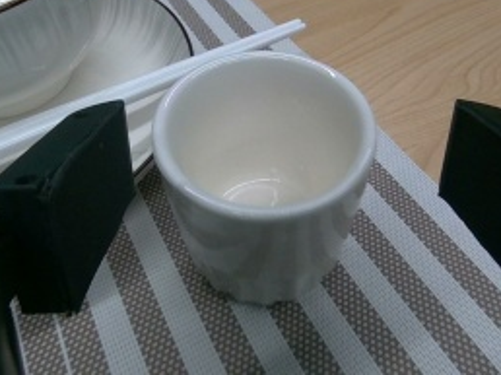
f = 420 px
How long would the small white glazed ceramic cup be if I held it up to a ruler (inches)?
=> 3 in
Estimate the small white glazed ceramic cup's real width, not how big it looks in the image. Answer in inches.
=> 2 in
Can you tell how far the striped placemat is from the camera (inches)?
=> 6 in
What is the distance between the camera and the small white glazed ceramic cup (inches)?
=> 6 in
